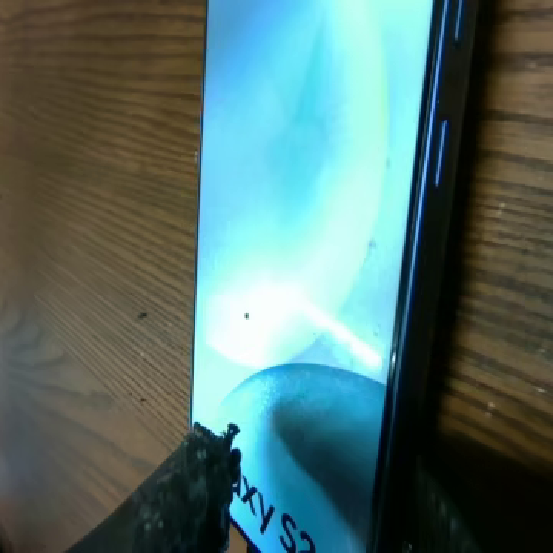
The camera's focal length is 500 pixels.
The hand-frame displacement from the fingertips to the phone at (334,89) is 0 centimetres right, 6 centimetres up and 2 centimetres forward.
